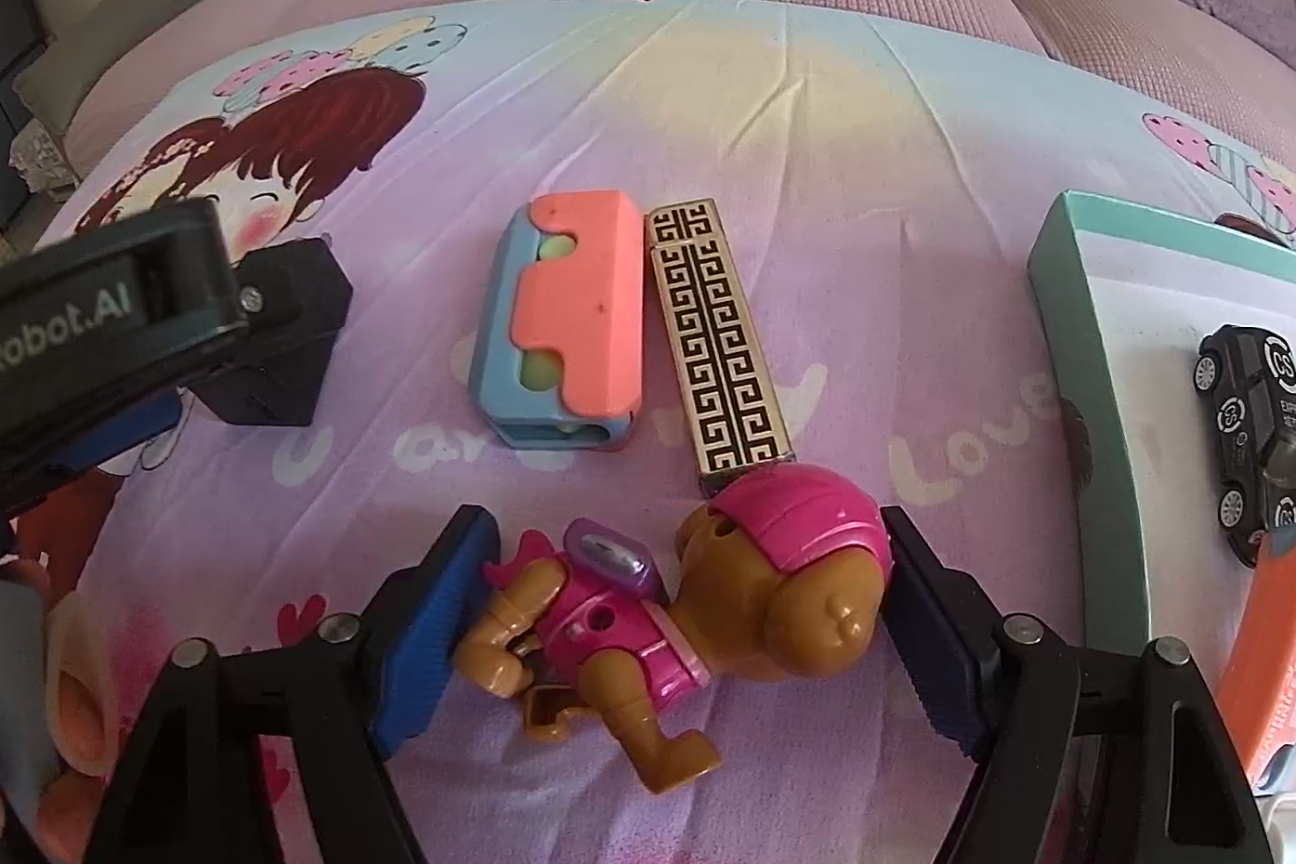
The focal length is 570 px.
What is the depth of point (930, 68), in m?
0.223
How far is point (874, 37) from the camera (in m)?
0.241
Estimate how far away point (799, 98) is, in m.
0.205
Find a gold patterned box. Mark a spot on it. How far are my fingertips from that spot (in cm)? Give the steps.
Where the fingertips would meet: at (680, 516), depth ≈ 12.9 cm
Gold patterned box: at (729, 400), depth ≈ 12.4 cm
Forward = object depth - fingertip depth = 12.4 - 12.9 = -0.5 cm
Right of the fingertips ≈ 1.1 cm
Down from the fingertips ≈ -2.8 cm
Distance = √(forward² + right² + down²) = √((-0.5)² + 1.1² + (-2.8)²) = 3.0 cm
